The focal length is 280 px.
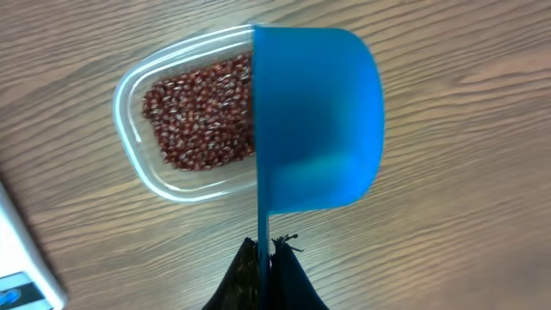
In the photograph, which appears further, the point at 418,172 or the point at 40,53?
the point at 418,172

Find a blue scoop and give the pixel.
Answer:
(318, 120)

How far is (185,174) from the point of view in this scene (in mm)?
255

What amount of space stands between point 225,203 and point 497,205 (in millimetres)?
329

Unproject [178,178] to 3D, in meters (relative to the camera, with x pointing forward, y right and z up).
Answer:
(0.250, -0.085, -0.022)

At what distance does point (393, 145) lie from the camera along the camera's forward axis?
0.308 metres

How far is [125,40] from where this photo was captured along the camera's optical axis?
256 millimetres

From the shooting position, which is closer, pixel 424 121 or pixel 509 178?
pixel 424 121

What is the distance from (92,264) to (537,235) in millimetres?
539

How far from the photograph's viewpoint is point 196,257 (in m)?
0.312

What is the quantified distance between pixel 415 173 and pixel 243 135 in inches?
7.96

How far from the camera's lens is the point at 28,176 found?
0.272 meters

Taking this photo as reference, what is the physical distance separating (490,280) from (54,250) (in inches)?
20.69

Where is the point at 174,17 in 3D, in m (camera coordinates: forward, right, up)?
(0.256, -0.091, 0.126)

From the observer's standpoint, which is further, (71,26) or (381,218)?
(381,218)

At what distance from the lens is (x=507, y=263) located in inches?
14.21

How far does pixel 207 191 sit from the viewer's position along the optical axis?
0.223m

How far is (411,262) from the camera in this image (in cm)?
34.4
